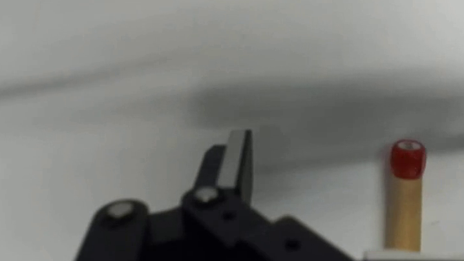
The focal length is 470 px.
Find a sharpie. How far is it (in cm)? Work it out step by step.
Position in the image: (405, 207)
Edges: (387, 193), (421, 196)
Apparent size = √((421 - 387)² + (196 - 193)²) = 34 px
Physical size ≈ 1.3 cm
Distance from the camera = focal length × physical size / apparent size = 470 × 1.3 / 34 = 18.0 cm
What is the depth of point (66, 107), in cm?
18.6
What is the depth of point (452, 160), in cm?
18.7
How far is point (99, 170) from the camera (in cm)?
19.4
